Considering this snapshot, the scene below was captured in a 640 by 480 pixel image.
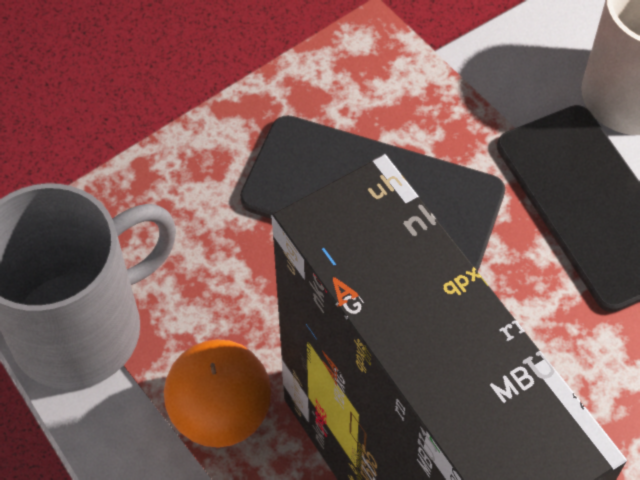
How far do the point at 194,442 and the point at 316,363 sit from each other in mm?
140

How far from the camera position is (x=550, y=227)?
2.670ft

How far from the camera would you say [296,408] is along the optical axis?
0.740 metres

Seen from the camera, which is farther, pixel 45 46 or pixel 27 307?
pixel 45 46

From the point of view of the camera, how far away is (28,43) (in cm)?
168.7

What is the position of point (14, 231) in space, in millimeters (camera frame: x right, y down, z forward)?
(-175, -5, 737)

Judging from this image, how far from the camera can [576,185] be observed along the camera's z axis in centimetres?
82.7

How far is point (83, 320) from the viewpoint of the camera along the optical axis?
0.700 m

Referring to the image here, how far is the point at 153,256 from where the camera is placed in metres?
0.772

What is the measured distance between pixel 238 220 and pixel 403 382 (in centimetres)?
30.9

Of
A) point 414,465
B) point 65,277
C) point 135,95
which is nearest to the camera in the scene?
point 414,465

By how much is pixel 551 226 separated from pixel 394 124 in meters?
0.128

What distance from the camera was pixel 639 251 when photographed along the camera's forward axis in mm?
802

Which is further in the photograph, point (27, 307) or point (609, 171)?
point (609, 171)

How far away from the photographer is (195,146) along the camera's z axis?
2.800 feet

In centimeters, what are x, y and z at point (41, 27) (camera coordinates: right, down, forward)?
(-36.9, -28.2, 170.0)

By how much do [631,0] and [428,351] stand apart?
0.395 meters

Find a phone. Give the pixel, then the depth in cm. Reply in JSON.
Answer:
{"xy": [582, 199], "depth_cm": 82.2}
